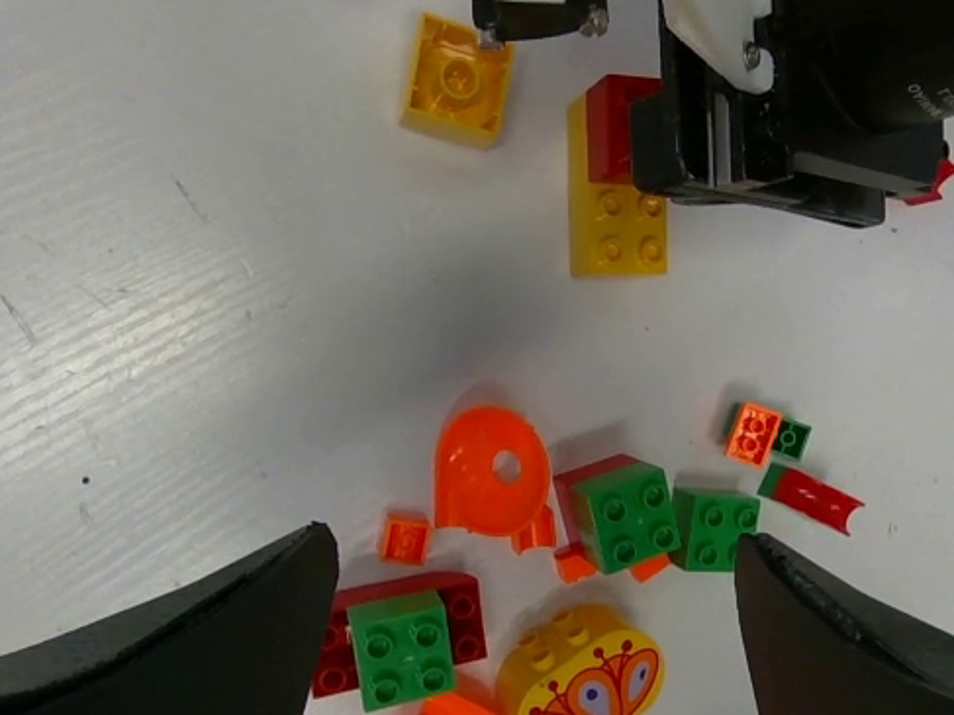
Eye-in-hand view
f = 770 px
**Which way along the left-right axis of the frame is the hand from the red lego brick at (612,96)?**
left

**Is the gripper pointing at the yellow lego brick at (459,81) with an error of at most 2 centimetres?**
No

